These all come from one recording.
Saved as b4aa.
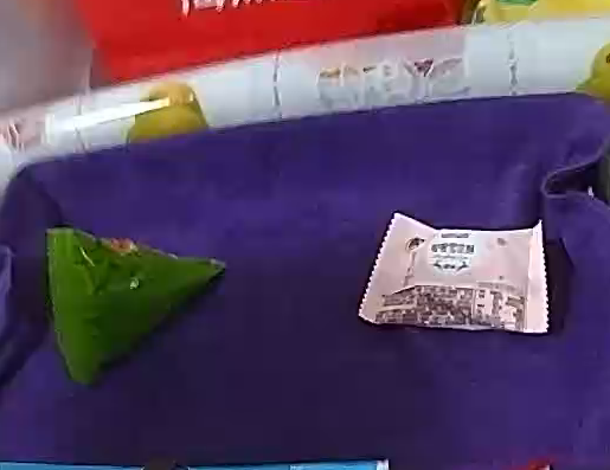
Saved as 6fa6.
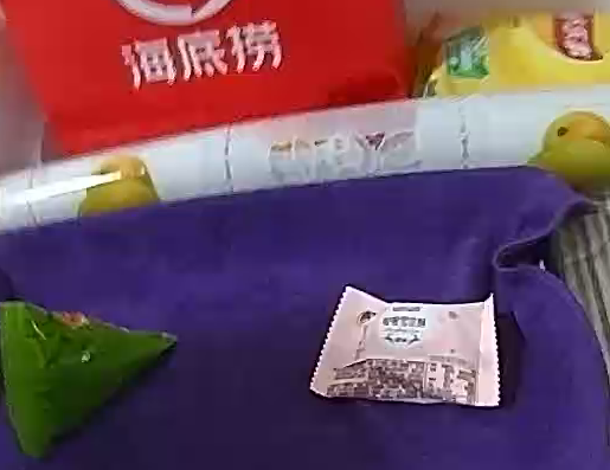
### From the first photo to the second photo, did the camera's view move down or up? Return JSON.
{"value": "up"}

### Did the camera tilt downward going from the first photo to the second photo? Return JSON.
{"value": "no"}

